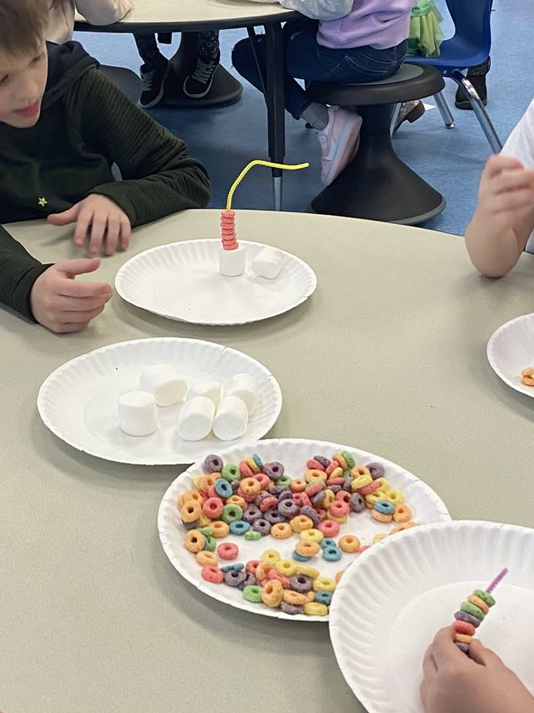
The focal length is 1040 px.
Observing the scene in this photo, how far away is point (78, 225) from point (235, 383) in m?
0.43

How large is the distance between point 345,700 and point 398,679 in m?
0.04

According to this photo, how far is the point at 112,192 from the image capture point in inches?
52.8

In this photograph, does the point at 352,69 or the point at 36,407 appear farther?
the point at 352,69

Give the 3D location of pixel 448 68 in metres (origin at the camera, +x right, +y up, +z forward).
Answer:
(0.51, 0.82, 3.00)

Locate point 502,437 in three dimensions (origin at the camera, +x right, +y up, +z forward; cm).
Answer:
(21, -7, 93)

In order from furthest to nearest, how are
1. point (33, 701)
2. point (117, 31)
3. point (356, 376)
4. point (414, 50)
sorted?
1. point (414, 50)
2. point (117, 31)
3. point (356, 376)
4. point (33, 701)

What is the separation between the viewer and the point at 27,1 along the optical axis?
4.28 feet

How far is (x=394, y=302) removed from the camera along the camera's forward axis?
115cm

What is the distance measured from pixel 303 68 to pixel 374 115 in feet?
0.85

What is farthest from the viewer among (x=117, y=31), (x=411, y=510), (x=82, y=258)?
(x=117, y=31)

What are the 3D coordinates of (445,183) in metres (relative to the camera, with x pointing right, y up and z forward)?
(0.54, 0.53, 3.24)

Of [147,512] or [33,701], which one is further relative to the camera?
[147,512]

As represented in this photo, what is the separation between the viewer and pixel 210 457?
86 centimetres

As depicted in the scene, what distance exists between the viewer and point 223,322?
42.9 inches

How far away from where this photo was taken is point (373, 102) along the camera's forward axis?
2708 mm

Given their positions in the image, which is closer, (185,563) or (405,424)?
(185,563)

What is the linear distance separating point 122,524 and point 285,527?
0.42ft

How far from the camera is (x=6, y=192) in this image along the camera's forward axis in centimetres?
146

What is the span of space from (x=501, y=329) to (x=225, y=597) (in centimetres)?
46

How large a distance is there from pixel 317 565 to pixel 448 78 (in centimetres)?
288

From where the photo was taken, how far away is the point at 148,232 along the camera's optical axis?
133 cm

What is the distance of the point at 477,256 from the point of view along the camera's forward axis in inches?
47.0
